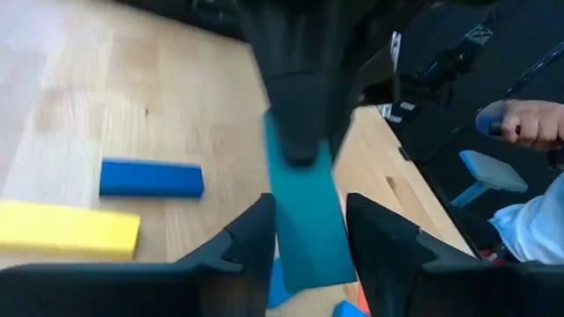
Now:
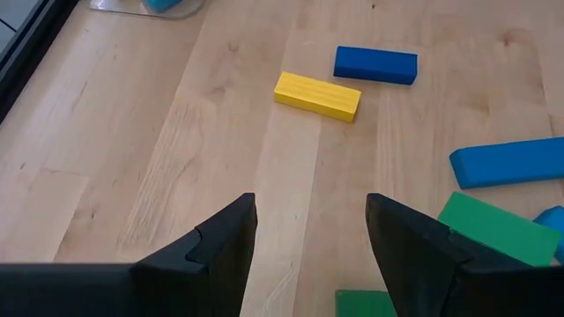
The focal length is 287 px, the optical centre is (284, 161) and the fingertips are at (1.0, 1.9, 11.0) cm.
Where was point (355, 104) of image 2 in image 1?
[134, 236]
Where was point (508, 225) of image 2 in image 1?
out of view
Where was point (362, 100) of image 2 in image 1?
[143, 227]
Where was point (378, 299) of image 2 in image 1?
out of view
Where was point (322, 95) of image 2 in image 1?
[81, 231]
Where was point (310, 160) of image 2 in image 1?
out of view
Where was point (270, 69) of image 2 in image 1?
out of view
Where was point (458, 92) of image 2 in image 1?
[245, 203]
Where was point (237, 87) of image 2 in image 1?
out of view
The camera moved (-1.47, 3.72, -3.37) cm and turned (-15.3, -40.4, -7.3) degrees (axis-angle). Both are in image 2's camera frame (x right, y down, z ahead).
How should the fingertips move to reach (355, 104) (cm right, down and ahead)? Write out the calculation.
Match in image 1: (134, 236)
Lens distortion: small
Corrected for the turn = (134, 236) rotated by (15.3, 40.4, 7.3) degrees = (348, 147)
Disparity in y = 147 - 104 = 43 px
Pixels from centre = 147 - 161 = -14 px
Depth = (focal length * move down - pixels from centre * move ahead) / disparity = (287 * 3.72 - (-14) * (-3.37)) / 43 = (1067.64 - 47.18) / 43 = 1020.46 / 43 = 23.7 cm
Right of the camera = (x - centre x) * depth / focal length = (355 - 284) * 23.7 / 287 = 5.9 cm
Down from the camera = (y - centre y) * depth / focal length = (104 - 161) * 23.7 / 287 = -4.7 cm
From the fingertips = (right, down, depth) - fingertips = (5.9, -4.7, 23.7) - (1.0, 1.9, 11.0) = (4.9, -6.6, 12.7) cm
Would closing now pinch that exact spot? no
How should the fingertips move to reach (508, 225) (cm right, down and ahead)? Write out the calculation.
Match in image 1: out of view, so can't triangulate
Estimated depth ≈ 19.3 cm
Right of the camera ≈ 15.3 cm
Down from the camera ≈ 4.4 cm
From the fingertips = (right, down, depth) - fingertips = (15.3, 4.4, 19.3) - (1.0, 1.9, 11.0) = (14.3, 2.5, 8.3) cm
Would closing now pinch that exact spot? no
